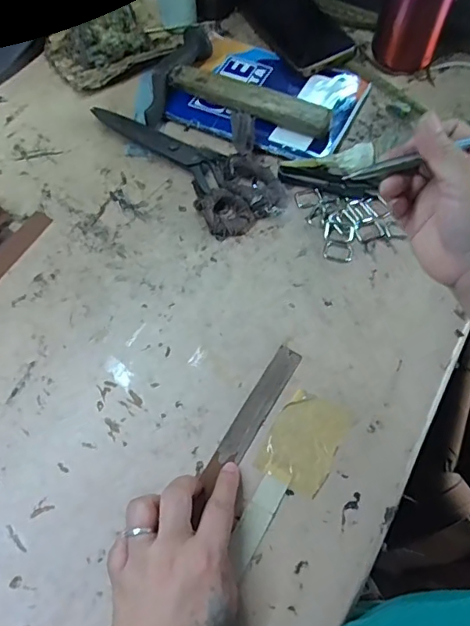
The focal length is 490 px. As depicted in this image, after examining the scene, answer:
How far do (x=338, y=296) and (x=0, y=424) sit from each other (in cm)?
29.7

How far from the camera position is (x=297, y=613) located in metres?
0.323

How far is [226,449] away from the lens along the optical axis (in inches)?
14.57

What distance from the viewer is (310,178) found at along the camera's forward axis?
485mm

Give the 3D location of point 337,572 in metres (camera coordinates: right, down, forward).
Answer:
(0.070, 0.176, 0.332)

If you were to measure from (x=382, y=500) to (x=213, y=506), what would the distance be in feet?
0.404

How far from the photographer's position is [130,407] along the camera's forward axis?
38.9 centimetres

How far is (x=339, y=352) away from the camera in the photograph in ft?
1.324

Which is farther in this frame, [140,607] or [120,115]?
[120,115]

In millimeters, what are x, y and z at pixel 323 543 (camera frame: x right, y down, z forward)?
(62, 161, 341)

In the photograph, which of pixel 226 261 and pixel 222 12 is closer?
pixel 226 261

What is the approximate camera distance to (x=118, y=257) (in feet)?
1.488

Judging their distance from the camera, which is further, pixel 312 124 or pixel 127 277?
pixel 312 124

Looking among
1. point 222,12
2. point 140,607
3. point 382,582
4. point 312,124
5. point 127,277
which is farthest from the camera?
point 382,582

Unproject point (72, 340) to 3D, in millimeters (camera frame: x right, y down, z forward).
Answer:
(-138, 24, 416)

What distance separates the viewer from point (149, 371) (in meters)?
0.402

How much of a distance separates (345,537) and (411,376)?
0.133 m

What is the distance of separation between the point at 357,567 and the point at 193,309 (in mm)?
233

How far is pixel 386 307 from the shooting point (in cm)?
41.9

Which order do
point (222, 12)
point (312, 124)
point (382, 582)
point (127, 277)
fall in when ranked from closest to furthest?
1. point (127, 277)
2. point (312, 124)
3. point (222, 12)
4. point (382, 582)

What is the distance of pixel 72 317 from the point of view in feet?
1.397

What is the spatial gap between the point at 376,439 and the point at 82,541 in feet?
0.743

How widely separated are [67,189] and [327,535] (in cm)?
39.3
